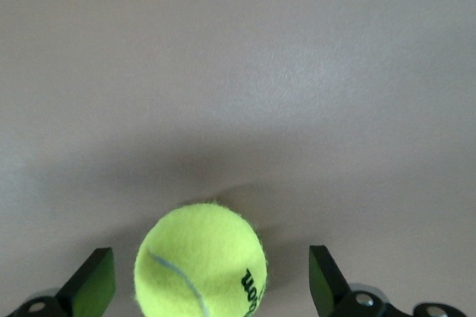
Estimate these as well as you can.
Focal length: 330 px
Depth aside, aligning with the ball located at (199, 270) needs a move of 5 mm left and 1 mm down.
